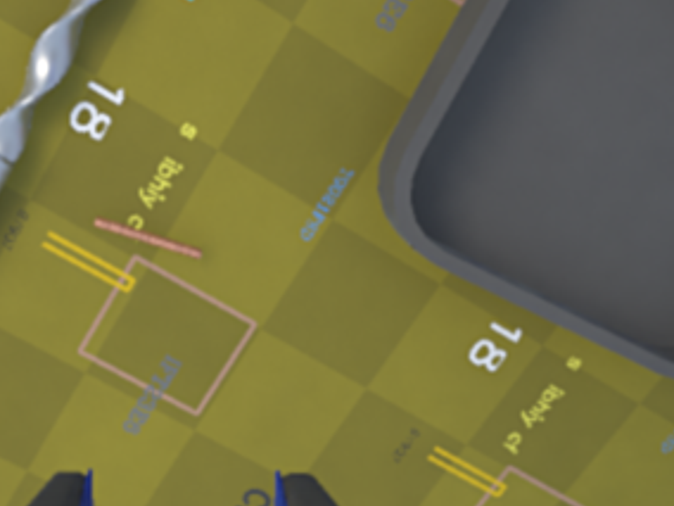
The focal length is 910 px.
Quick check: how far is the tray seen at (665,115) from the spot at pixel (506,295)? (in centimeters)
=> Roughly 7.4 centimeters.
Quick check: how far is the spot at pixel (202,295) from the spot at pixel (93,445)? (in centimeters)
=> Roughly 6.6 centimeters.
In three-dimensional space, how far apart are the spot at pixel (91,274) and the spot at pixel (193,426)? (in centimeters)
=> Roughly 6.4 centimeters.
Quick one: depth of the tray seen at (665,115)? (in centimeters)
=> Roughly 30.6 centimeters.
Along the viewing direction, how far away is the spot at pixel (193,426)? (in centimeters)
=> Roughly 30.7 centimeters.
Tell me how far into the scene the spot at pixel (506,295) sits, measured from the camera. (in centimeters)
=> Roughly 29.2 centimeters.
